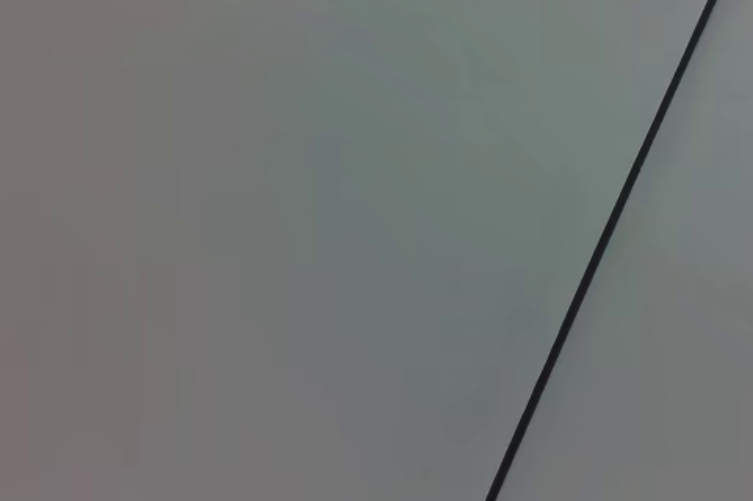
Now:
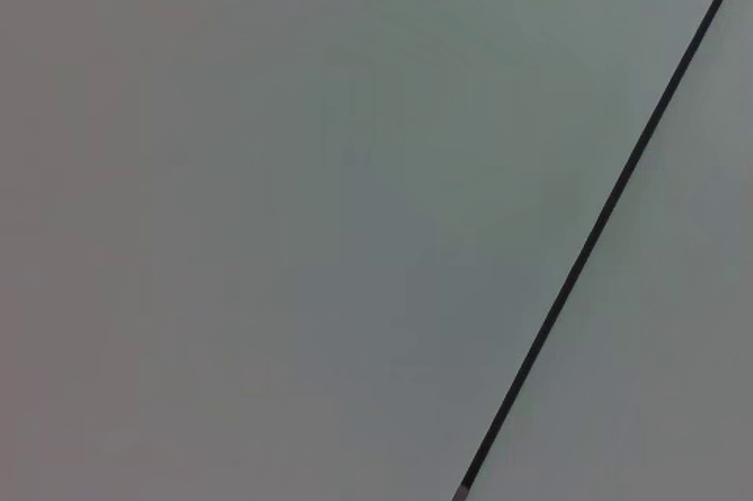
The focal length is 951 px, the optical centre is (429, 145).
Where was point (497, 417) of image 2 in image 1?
out of view
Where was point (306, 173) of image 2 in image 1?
[275, 301]
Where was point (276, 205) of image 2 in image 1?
[247, 336]
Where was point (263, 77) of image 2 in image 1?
[231, 210]
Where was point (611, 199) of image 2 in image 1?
[571, 311]
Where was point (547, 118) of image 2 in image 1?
[506, 235]
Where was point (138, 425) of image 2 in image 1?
out of view
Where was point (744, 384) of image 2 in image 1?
[709, 489]
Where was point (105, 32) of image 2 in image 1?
[76, 173]
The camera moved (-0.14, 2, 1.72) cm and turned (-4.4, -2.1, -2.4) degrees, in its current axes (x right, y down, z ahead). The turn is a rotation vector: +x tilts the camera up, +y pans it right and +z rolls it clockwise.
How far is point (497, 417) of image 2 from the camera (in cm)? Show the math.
Match in image 1: out of view, so can't triangulate
Depth by eye ≈ 37.1 cm
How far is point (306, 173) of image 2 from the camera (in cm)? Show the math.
Match in image 1: (275, 301)
Lens distortion: small
With the camera's turn undone = (275, 301) rotated by (4.4, 2.1, 2.4) degrees = (307, 220)
Parallax in y = 220 - 173 = 47 px
Pixels from centre = 220 - 145 = 75 px
Depth = (focal length × move down - pixels from centre × move ahead) / parallax = (951 × 2 - 75 × 1.72) / 47 = (1902 - 129) / 47 = 1773 / 47 = 37.7 cm
